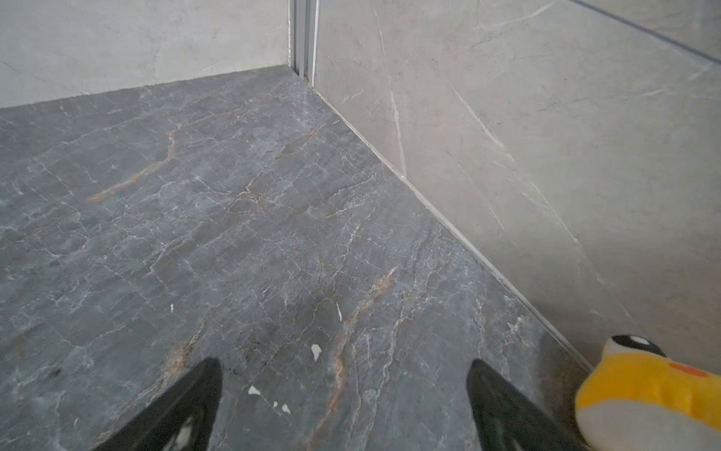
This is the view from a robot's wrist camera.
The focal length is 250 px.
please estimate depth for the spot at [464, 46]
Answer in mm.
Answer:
262 mm
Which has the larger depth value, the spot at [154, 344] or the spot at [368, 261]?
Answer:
the spot at [368, 261]
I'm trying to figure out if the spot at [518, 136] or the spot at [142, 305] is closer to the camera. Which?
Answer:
the spot at [142, 305]
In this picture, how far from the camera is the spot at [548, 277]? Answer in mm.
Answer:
281 mm
